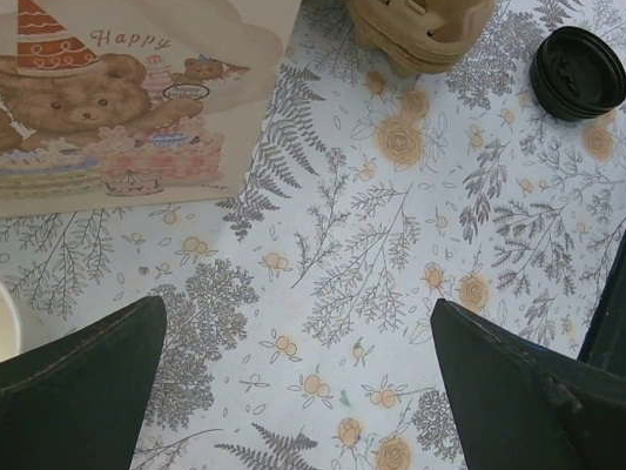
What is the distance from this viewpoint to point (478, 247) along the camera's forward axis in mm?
396

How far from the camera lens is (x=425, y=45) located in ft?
1.127

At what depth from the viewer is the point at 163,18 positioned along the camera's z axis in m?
0.155

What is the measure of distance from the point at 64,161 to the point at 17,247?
0.100 meters

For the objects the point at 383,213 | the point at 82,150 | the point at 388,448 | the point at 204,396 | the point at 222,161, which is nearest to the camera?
the point at 82,150

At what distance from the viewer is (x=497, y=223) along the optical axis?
40.7 cm

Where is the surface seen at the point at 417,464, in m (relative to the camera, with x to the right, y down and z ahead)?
(0.078, 0.171, 0.336)

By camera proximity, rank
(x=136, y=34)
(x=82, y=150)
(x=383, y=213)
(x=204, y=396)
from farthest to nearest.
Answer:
(x=383, y=213) → (x=204, y=396) → (x=82, y=150) → (x=136, y=34)

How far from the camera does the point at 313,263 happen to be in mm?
350

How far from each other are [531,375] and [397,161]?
0.319 m

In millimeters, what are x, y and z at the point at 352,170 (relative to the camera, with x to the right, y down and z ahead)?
(32, -52, 378)

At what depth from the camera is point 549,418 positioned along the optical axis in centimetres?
8.0

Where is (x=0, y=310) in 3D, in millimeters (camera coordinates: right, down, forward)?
(-196, 47, 280)

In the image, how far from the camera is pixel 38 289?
292mm

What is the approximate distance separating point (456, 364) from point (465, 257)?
27.7 centimetres

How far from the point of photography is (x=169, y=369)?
11.93 inches

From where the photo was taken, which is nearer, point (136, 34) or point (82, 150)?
point (136, 34)

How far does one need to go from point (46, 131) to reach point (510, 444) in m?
0.213

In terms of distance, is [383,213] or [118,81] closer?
[118,81]

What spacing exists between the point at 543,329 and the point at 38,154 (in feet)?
1.293

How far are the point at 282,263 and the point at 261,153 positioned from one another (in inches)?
3.44

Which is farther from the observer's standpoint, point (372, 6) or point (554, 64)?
point (554, 64)

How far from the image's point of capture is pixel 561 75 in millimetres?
443
